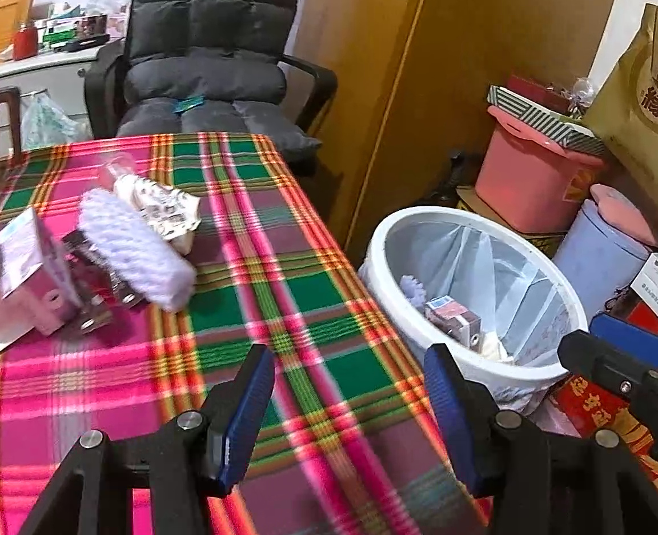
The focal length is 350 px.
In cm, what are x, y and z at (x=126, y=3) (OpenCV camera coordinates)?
(-67.5, -83.7, 74.9)

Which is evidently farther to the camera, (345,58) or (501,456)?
(345,58)

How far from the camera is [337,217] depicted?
0.785 metres

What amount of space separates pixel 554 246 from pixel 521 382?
610mm

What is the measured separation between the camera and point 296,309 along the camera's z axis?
0.248m

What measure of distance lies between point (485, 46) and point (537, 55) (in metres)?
0.156

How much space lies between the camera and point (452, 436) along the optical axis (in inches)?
3.17

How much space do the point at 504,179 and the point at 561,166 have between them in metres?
0.132

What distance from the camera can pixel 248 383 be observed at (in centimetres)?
9.6

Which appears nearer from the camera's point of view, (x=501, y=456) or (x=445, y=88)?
(x=501, y=456)

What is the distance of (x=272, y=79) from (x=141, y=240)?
73.2cm

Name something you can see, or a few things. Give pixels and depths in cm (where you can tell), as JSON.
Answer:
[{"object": "crumpled wrapper", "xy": [161, 206], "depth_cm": 25.4}, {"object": "white trash bin", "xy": [476, 378]}, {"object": "grey chair", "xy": [207, 60], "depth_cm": 71.4}, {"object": "pink carton", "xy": [38, 283]}, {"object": "plaid tablecloth", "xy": [263, 293], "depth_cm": 25.2}, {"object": "white foam net sleeve", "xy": [133, 247]}]

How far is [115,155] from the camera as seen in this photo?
0.361 meters

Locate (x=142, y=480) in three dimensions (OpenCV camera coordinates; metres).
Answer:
(-0.046, 0.051, 0.064)

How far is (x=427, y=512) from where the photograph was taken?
150 mm

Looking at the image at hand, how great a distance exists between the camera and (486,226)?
402mm

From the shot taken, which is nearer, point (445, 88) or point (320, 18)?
point (445, 88)

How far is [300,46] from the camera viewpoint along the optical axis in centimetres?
103.7
